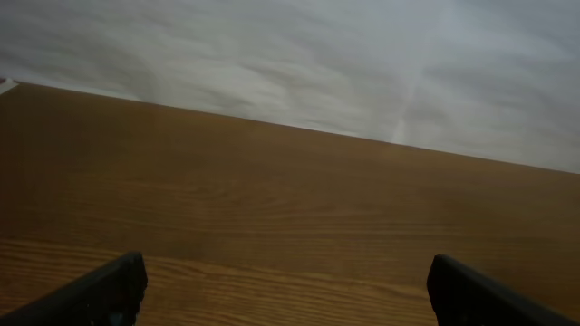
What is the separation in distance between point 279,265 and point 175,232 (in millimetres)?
124

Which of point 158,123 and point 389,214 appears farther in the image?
point 158,123

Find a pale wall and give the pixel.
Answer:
(316, 62)

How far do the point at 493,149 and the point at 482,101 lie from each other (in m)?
0.131

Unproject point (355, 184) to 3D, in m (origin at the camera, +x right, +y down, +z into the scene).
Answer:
(0.119, 0.034, 0.483)

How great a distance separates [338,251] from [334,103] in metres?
0.357

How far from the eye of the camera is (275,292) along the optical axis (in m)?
0.288

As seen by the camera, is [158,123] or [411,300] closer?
[411,300]

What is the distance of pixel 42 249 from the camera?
0.943ft

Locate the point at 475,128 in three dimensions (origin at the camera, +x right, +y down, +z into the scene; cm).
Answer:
(42.0, -7.8, 63.8)

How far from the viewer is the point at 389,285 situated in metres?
0.316

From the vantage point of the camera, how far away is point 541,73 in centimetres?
57.3

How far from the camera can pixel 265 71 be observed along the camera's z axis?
1.921ft

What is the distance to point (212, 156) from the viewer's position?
1.600 feet

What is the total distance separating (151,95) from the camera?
2.033ft

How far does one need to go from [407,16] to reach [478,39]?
146mm

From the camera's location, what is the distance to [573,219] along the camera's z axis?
19.78 inches

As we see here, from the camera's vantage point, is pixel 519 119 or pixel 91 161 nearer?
pixel 91 161
